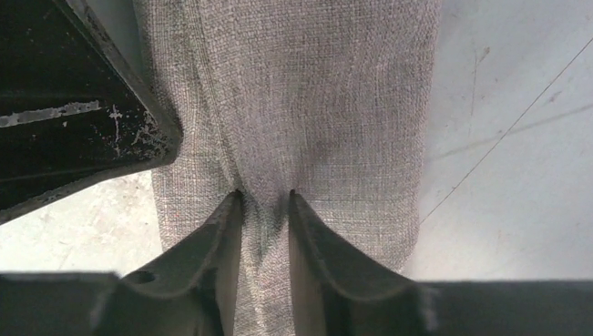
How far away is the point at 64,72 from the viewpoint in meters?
0.086

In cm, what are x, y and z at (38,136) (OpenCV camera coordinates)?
(-6.1, -0.7, 8.8)

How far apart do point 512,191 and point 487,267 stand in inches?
1.72

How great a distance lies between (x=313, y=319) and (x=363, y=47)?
0.265 feet

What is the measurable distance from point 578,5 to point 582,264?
136 millimetres

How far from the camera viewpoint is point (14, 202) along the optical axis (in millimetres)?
84

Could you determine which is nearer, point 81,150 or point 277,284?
point 81,150

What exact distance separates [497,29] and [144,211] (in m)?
0.149

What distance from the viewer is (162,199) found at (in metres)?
0.138

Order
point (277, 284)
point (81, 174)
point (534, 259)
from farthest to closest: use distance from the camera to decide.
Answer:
point (534, 259), point (277, 284), point (81, 174)

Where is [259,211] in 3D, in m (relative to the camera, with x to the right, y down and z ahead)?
(-0.013, 0.015, 0.138)

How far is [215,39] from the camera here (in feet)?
0.355

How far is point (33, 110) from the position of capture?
84 millimetres

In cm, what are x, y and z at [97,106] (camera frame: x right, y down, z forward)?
(-5.2, -1.6, 9.8)

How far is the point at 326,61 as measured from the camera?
0.399ft

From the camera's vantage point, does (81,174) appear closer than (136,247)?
Yes

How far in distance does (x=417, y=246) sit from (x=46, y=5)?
16.9 cm

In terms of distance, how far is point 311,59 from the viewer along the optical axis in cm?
12.0

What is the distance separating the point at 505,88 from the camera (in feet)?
0.514

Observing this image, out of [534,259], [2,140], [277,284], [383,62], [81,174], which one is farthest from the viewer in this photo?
[534,259]

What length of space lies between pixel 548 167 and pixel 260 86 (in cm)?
13.8

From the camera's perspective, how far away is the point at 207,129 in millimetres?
128

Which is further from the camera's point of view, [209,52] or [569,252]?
[569,252]
